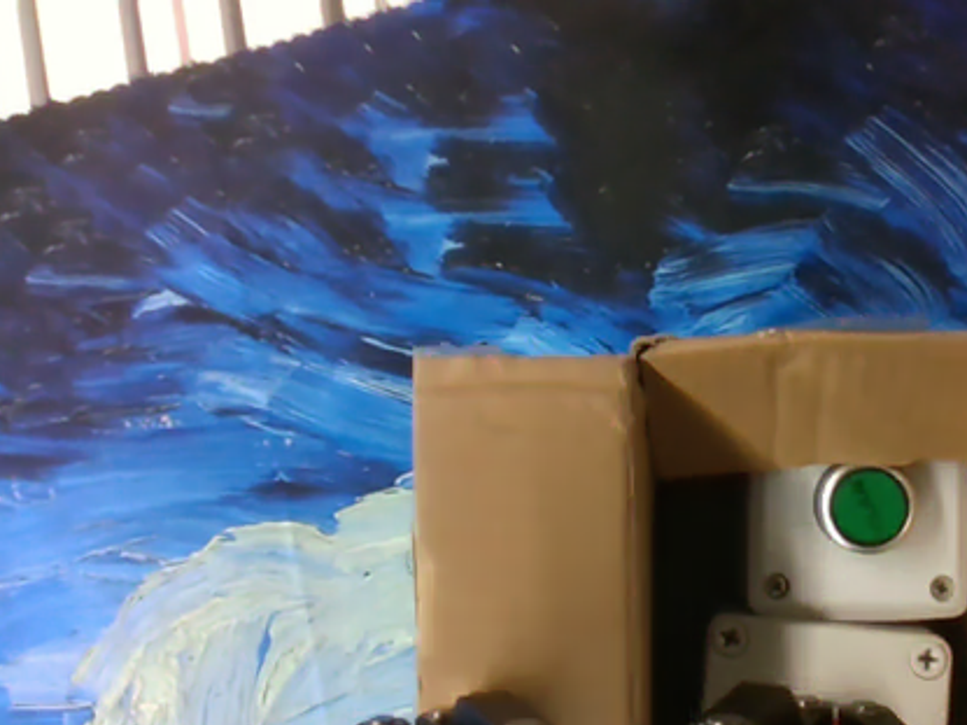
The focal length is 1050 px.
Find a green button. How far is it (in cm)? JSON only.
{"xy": [872, 500], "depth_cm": 32.6}
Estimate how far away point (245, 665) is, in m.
0.40
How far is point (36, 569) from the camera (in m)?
0.40
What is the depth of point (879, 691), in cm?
31.9
